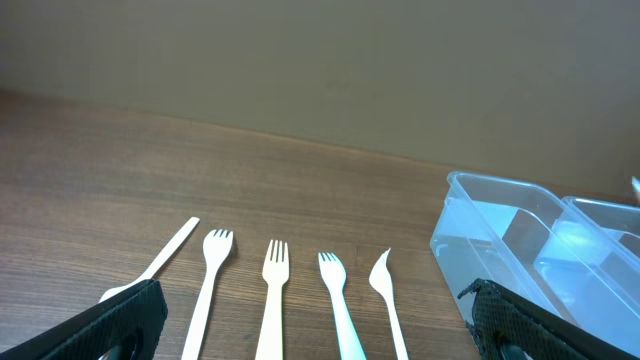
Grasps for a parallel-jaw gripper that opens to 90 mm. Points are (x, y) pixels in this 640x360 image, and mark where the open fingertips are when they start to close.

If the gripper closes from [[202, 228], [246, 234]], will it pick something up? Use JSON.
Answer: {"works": false, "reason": "slips"}

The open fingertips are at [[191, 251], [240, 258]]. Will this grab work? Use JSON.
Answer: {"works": true}

